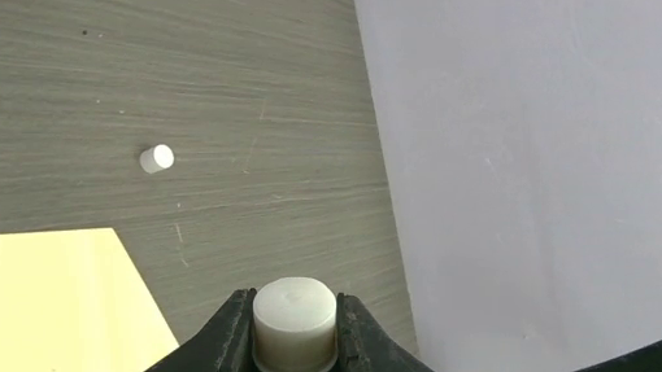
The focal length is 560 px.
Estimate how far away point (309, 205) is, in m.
0.637
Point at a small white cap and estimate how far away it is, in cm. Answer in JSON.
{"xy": [296, 300], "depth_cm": 11.7}
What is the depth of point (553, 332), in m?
0.697
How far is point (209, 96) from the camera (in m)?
0.542
